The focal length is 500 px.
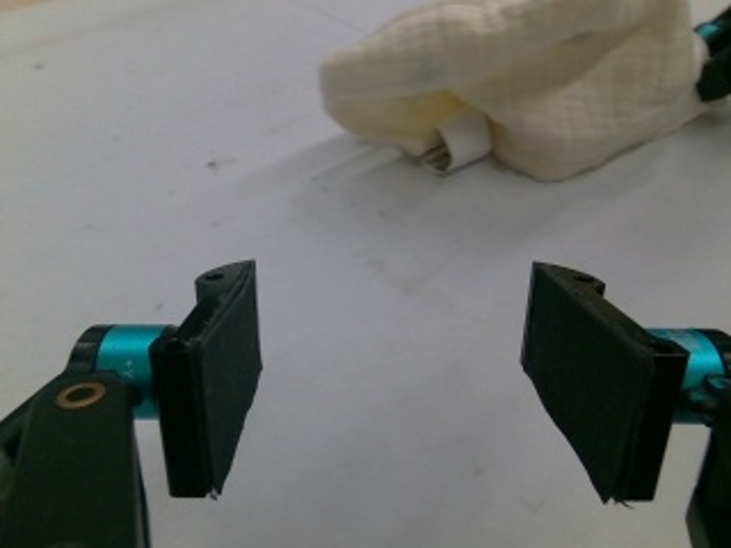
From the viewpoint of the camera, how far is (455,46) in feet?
0.663

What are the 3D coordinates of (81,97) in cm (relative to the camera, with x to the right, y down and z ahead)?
(-16.5, -10.3, 27.8)

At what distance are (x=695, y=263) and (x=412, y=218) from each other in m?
0.128

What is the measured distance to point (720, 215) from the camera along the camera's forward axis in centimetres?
25.0

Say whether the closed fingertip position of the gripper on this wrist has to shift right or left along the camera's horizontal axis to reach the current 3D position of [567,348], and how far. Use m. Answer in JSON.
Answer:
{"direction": "right", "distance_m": 0.031}

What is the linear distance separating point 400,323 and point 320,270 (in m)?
0.041

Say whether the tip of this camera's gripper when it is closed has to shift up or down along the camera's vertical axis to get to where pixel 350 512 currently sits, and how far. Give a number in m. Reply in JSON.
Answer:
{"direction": "down", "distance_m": 0.063}

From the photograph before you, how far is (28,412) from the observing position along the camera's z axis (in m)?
0.062

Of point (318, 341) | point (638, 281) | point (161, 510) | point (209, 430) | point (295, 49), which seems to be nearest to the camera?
point (209, 430)

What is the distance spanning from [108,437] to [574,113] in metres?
0.249

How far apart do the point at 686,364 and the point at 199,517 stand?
131mm

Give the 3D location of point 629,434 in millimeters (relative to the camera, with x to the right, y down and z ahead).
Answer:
(39, 24, 74)

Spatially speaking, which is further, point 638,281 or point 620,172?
point 620,172

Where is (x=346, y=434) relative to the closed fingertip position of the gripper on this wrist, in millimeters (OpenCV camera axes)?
(-11, 45, 48)

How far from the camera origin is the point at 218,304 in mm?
85

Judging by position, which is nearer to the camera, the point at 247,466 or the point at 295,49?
the point at 247,466

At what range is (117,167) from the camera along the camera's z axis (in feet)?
0.787

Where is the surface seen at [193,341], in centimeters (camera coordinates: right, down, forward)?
(-2.6, 1.0, 7.3)

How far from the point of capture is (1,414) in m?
0.156

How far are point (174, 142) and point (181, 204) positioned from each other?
5.0 centimetres

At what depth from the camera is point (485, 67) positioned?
21.2cm

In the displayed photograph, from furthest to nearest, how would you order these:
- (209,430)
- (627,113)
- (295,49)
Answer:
(295,49) → (627,113) → (209,430)

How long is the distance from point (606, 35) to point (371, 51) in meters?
0.115

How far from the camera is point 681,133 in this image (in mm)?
298

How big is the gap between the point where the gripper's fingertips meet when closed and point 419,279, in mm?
95

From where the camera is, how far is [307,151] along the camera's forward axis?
259 mm

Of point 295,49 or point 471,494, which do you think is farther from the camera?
point 295,49
